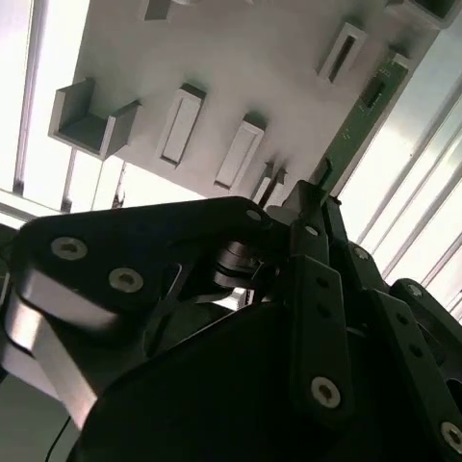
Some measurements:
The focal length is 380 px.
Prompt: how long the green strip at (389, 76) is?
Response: That's around 5.9 centimeters.

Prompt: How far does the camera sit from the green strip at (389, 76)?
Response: Estimated at 15.5 centimeters.

